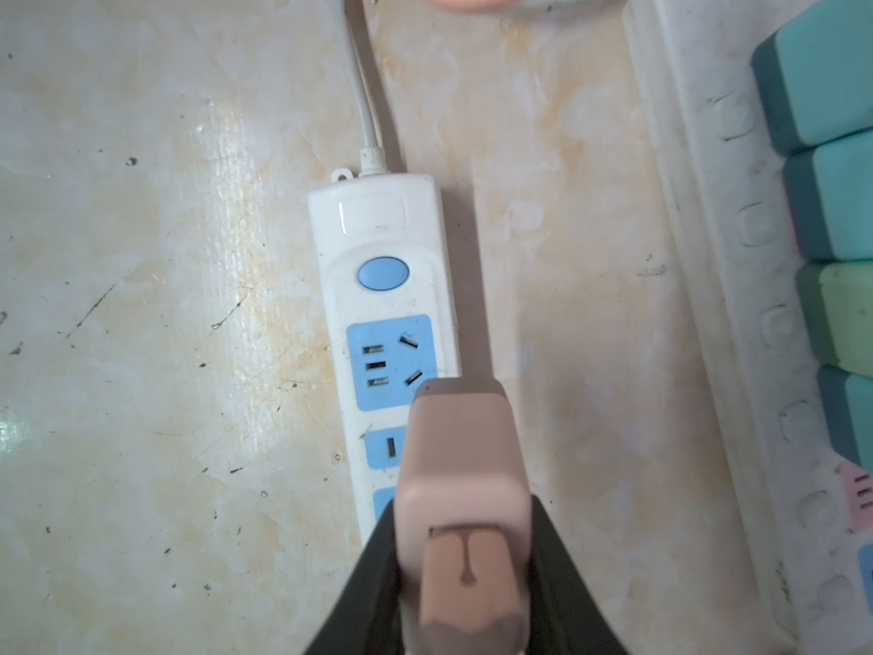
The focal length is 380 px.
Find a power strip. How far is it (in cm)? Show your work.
Position in the image: (376, 218)
Opposite edges: (334, 364), (456, 345)
Span in the image = sqrt((456 - 334)**2 + (364 - 345)**2) = 123 px
Actual span ~ 5.0 cm
Depth = focal length * actual span / span in the image = 380 * 5.0 / 123 = 15.4 cm
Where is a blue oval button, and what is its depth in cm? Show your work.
Position in the image: (383, 272)
Opposite edges: (358, 273), (409, 273)
Span in the image = 409 - 358 = 51 px
Actual span ~ 2.0 cm
Depth = focal length * actual span / span in the image = 380 * 2.0 / 51 = 14.9 cm
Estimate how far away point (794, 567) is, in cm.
17.4
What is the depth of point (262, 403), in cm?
18.1
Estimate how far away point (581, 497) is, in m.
0.196
